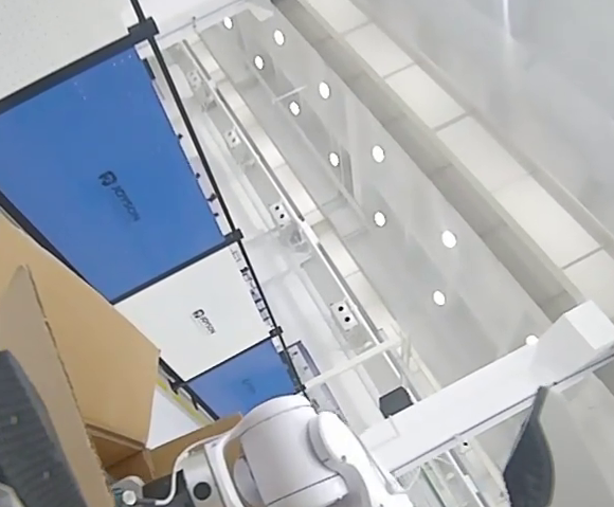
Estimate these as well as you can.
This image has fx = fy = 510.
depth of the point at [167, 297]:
3.6 metres
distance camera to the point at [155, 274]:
3.4 metres
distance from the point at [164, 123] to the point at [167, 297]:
1.3 metres
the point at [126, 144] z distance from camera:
2.7 metres
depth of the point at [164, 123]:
2.7 metres
